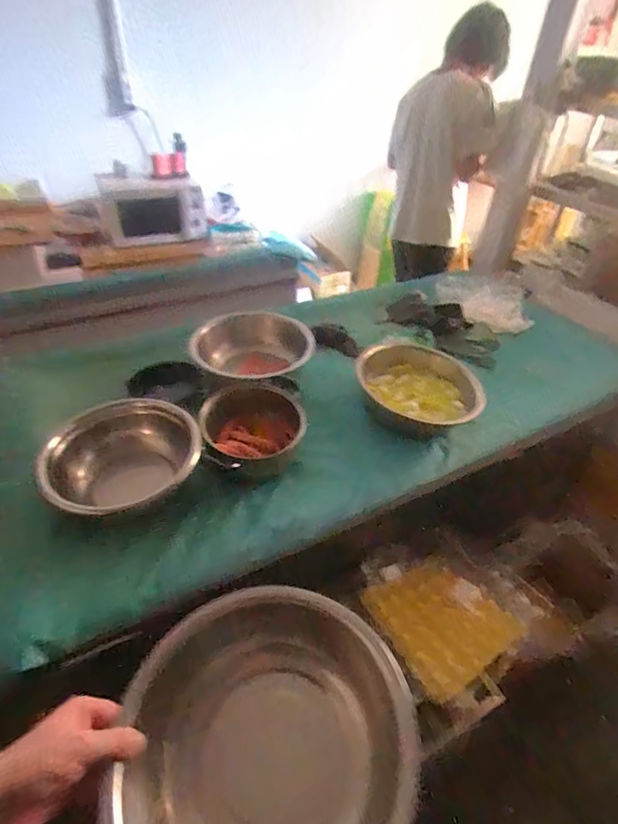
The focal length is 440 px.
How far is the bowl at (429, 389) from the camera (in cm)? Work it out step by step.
Edge pixels: (361, 388), (484, 388)
Actual size ≈ 34.7 cm
Size in the image = 484 − 361 = 123 px
Depth = focal length × actual size ÷ size in the image = 440 × 34.7 ÷ 123 = 124.1 cm
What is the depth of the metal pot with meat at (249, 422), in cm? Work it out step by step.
Edge pixels: (199, 425), (307, 425)
Actual size ≈ 25.9 cm
Size in the image = 307 − 199 = 108 px
Depth = focal length × actual size ÷ size in the image = 440 × 25.9 ÷ 108 = 105.5 cm
